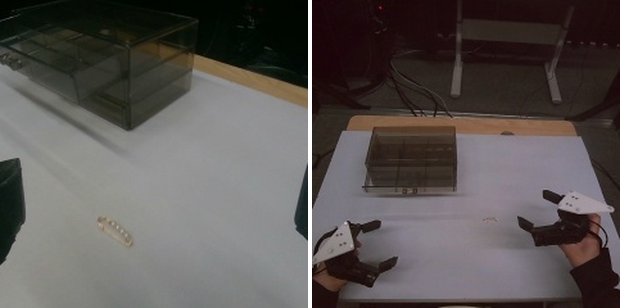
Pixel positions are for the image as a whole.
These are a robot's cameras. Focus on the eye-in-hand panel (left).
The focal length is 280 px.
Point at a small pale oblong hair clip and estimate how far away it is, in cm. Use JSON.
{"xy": [116, 231], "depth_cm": 24.3}
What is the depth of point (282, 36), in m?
1.797
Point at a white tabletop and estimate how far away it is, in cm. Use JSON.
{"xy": [218, 186], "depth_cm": 27.9}
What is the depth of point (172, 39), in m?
0.333
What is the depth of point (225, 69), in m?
0.521
